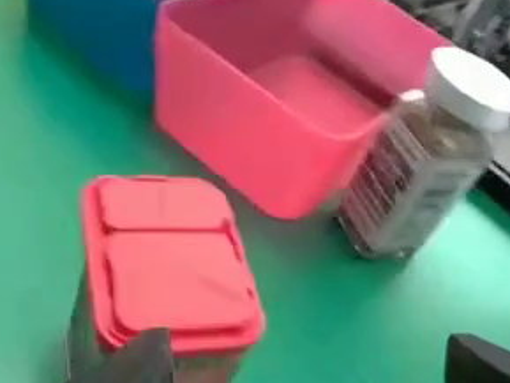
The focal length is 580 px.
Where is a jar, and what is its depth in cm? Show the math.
Position in the image: (427, 157)
Opposite edges: (362, 254), (489, 63)
Apparent size = sqrt((489 - 362)^2 + (254 - 63)^2) = 229 px
Physical size ≈ 11.3 cm
Depth = focal length * physical size / apparent size = 580 * 11.3 / 229 = 28.6 cm
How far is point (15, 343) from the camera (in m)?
0.222
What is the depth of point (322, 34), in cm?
43.4
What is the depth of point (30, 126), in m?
0.305
